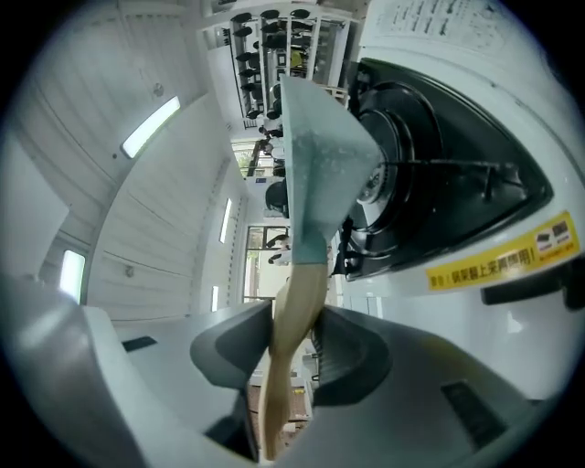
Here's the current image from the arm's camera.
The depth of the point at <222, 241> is 2.91m.
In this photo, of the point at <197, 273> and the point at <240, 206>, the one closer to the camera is the point at <197, 273>.
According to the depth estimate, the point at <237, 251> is 4.21m from the camera.
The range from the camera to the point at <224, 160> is 3.41m.
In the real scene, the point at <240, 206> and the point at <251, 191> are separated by 0.70m, point to point.
